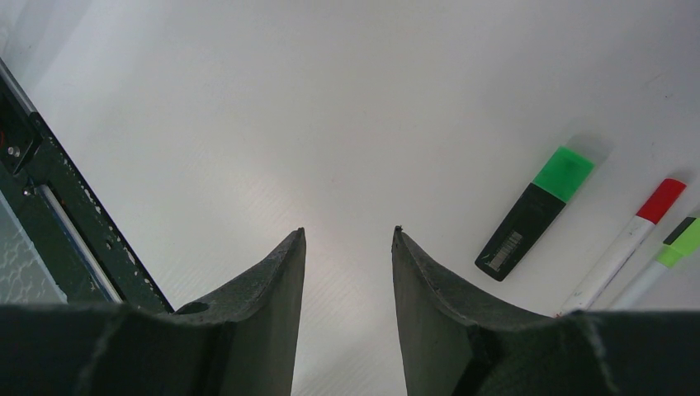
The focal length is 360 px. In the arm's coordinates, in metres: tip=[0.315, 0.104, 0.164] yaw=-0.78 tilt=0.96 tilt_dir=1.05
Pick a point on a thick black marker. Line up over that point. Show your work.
Thick black marker: pixel (515, 235)
Going straight down, the gripper lands at: (414, 222)
Error right in the picture ≈ 0.075 m
Error up in the picture ≈ -0.007 m
Picture right, in the arm's axes = (cos(yaw), sin(yaw)) = (cos(-0.78), sin(-0.78)) = (0.711, -0.703)
Picture up, in the arm's axes = (-sin(yaw), cos(yaw)) = (0.703, 0.711)
Move = error right × picture right + error up × picture up = 0.075 × (0.711, -0.703) + (-0.007) × (0.703, 0.711) = (0.048, -0.058) m
Goal = tip + move = (0.315, 0.104) + (0.048, -0.058) = (0.363, 0.046) m
Length of the move = √(0.048² + (-0.058)²) = 0.075 m
Lined up before moving (within 0.02 m)? 0.075 ≥ 0.02, so no
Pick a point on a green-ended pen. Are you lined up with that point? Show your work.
Green-ended pen: pixel (672, 246)
Going straight down, the gripper lands at: (414, 222)
Error right in the picture ≈ 0.168 m
Error up in the picture ≈ -0.012 m
Picture right, in the arm's axes = (cos(yaw), sin(yaw)) = (cos(-0.78), sin(-0.78)) = (0.711, -0.703)
Picture up, in the arm's axes = (-sin(yaw), cos(yaw)) = (0.703, 0.711)
Move = error right × picture right + error up × picture up = 0.168 × (0.711, -0.703) + (-0.012) × (0.703, 0.711) = (0.111, -0.127) m
Goal = tip + move = (0.315, 0.104) + (0.111, -0.127) = (0.426, -0.023) m
Length of the move = √(0.111² + (-0.127)²) = 0.169 m
Lined up (within 0.02 m)? 0.169 ≥ 0.02, so no
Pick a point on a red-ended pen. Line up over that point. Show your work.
Red-ended pen: pixel (614, 256)
Going straight down, the gripper lands at: (414, 222)
Error right in the picture ≈ 0.138 m
Error up in the picture ≈ -0.021 m
Picture right, in the arm's axes = (cos(yaw), sin(yaw)) = (cos(-0.78), sin(-0.78)) = (0.711, -0.703)
Picture up, in the arm's axes = (-sin(yaw), cos(yaw)) = (0.703, 0.711)
Move = error right × picture right + error up × picture up = 0.138 × (0.711, -0.703) + (-0.021) × (0.703, 0.711) = (0.083, -0.112) m
Goal = tip + move = (0.315, 0.104) + (0.083, -0.112) = (0.398, -0.008) m
Length of the move = √(0.083² + (-0.112)²) = 0.139 m
Lined up before moving (within 0.02 m)? 0.139 ≥ 0.02, so no
